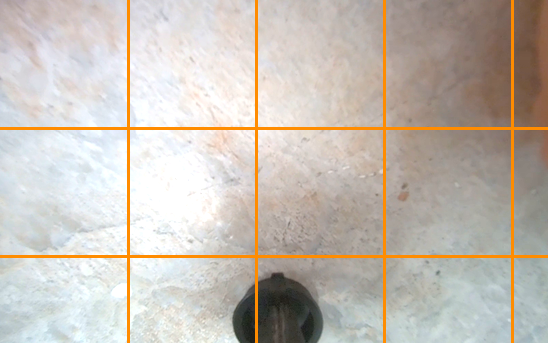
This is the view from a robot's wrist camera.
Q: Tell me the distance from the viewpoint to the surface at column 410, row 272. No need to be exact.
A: about 9 cm
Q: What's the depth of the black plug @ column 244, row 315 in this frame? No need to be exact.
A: about 9 cm
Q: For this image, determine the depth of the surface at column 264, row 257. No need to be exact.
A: about 9 cm
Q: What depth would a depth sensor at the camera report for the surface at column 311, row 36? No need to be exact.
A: about 7 cm
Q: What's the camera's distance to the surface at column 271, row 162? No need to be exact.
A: about 8 cm
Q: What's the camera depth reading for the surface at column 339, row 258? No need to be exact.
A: about 9 cm
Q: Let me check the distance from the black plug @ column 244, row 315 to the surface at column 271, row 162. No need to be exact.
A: about 6 cm
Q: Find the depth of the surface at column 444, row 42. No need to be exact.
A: about 7 cm
